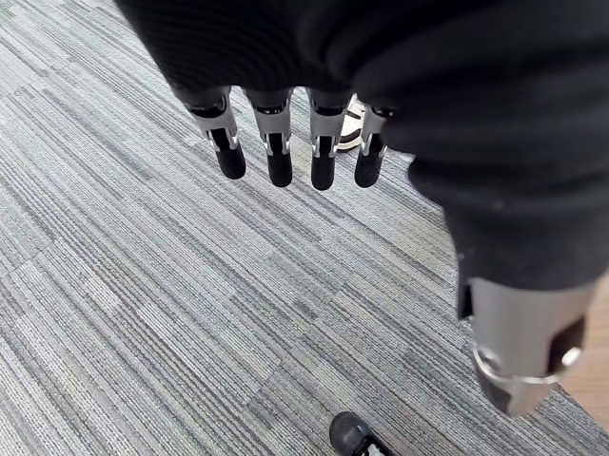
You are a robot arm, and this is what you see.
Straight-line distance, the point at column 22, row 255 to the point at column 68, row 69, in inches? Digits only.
21.8

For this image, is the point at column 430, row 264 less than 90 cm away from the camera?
Yes

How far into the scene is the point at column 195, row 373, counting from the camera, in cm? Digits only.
46.0

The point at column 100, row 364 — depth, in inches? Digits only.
17.9

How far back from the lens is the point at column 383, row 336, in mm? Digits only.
506

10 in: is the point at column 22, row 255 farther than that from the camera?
Yes

